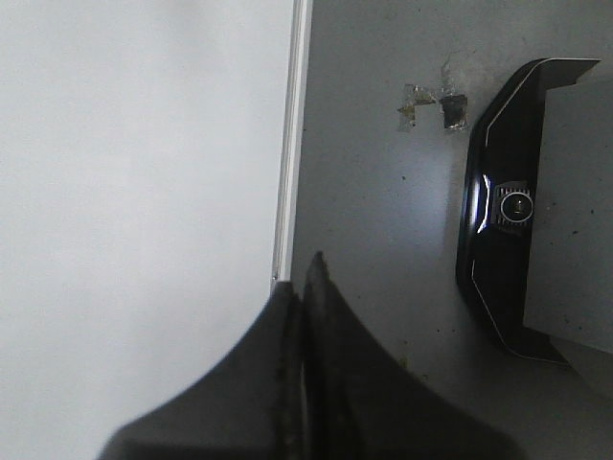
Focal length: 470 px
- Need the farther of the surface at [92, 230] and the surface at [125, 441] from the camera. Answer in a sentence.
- The surface at [92, 230] is the farther one.
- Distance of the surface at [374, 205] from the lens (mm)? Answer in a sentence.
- The surface at [374, 205] sits about 985 mm away.
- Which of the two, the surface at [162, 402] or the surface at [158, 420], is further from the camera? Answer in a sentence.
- The surface at [162, 402] is further away.
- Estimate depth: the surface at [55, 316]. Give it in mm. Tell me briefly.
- Maybe 237 mm.
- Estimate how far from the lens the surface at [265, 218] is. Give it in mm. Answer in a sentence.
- Its depth is about 331 mm.
